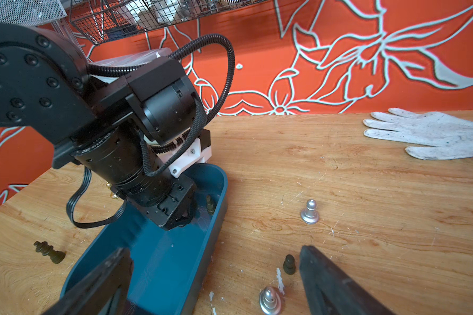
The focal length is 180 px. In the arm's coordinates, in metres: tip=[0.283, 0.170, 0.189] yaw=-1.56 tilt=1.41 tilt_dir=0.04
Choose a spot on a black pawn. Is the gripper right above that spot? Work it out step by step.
Black pawn: pixel (288, 263)
Where the gripper would land: below the picture
Gap right in the picture: about 0.061 m
Gap up in the picture: about 0.060 m
Picture right, in the arm's axes = (cos(yaw), sin(yaw)) = (cos(-1.56), sin(-1.56)) = (0.011, -1.000)
Picture up, in the arm's axes = (-sin(yaw), cos(yaw)) = (1.000, 0.011)
Move = gap right * picture right + gap up * picture up = 0.061 * (0.011, -1.000) + 0.060 * (1.000, 0.011) = (0.061, -0.060) m
Target = tip + move = (0.283, 0.170) + (0.061, -0.060) = (0.344, 0.110) m
Distance to move = sqrt(0.061^2 + (-0.060)^2) = 0.086 m
Lined up (within 0.02 m)? 0.086 >= 0.02, so no
